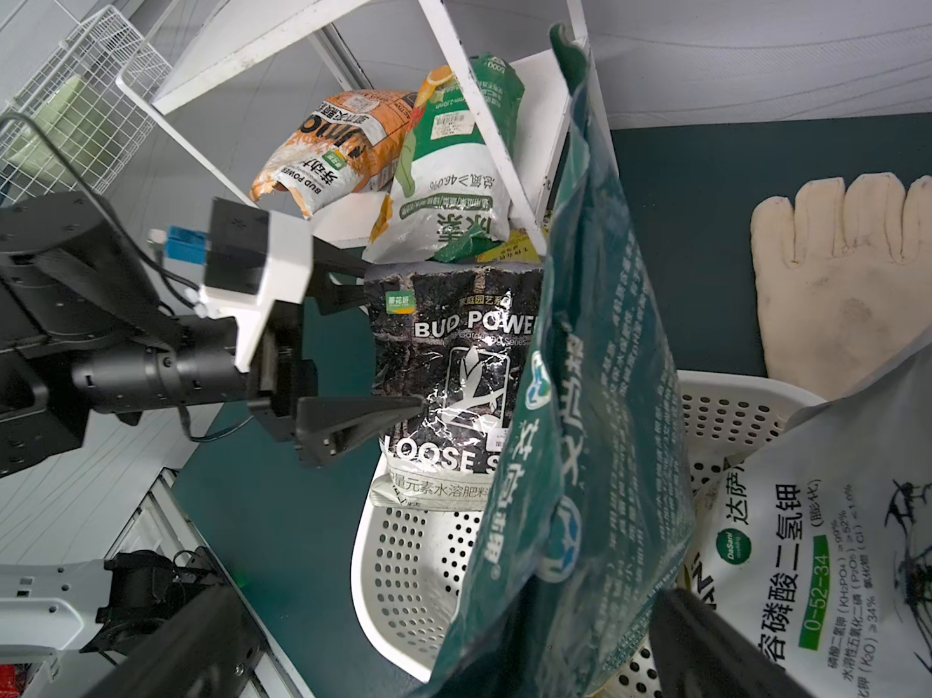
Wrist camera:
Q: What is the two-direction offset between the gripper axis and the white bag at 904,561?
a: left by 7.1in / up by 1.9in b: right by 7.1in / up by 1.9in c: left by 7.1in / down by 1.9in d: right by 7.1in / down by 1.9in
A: d
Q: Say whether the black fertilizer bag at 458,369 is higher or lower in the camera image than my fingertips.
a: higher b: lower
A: a
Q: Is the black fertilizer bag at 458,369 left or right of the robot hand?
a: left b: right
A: b
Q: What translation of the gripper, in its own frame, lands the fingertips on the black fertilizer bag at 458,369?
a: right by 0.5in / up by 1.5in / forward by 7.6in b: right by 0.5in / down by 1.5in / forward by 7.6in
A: b
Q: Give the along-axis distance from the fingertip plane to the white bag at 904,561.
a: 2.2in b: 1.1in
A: a
